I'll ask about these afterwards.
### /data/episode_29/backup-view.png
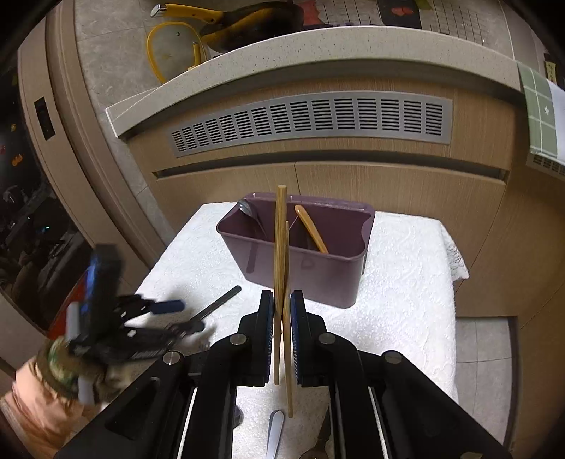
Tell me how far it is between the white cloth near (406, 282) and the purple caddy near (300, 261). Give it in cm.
16.8 cm

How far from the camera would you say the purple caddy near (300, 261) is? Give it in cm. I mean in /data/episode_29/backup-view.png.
23.6 cm

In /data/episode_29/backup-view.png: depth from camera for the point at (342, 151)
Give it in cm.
35.9 cm

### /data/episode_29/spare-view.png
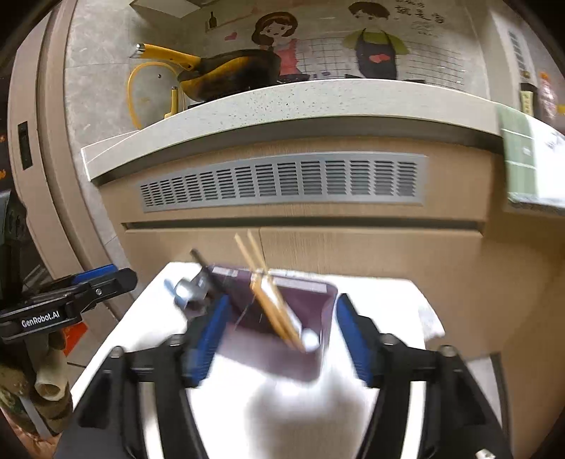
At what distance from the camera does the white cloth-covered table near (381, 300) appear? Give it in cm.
33.1 cm

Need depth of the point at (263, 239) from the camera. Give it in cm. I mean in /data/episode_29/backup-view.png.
34.2 cm

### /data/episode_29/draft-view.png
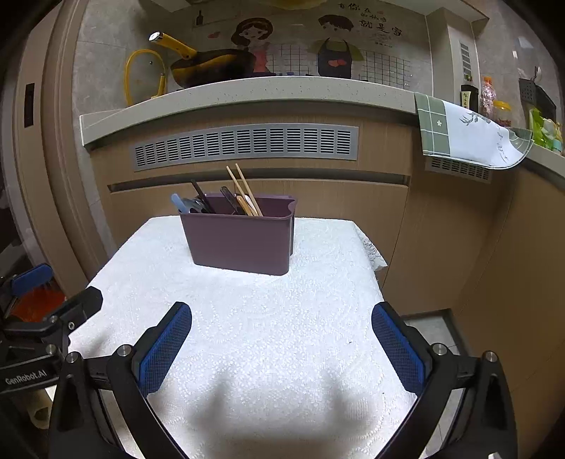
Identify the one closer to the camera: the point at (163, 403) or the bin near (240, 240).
the point at (163, 403)

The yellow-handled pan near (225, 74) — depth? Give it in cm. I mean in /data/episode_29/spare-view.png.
41.0 cm

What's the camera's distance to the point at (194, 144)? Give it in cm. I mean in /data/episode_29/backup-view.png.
44.0 cm

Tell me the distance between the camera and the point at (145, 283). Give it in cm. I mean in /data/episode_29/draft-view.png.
33.0 cm

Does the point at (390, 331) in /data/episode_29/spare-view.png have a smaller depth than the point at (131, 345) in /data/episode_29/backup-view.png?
nope

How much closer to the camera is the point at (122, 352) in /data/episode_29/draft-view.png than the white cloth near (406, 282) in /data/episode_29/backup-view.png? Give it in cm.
21.3 cm

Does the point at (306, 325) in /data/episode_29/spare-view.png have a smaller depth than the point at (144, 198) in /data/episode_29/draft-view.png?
yep

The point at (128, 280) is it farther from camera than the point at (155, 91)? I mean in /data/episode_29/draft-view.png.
nope

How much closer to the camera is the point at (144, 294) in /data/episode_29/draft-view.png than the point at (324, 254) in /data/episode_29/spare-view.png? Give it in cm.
8.6 cm

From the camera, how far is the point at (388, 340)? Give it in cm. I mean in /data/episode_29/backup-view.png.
22.3 cm

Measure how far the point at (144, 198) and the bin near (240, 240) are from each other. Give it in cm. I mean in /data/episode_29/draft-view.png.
41.9 cm

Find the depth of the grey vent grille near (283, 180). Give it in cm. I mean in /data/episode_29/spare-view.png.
34.0 cm

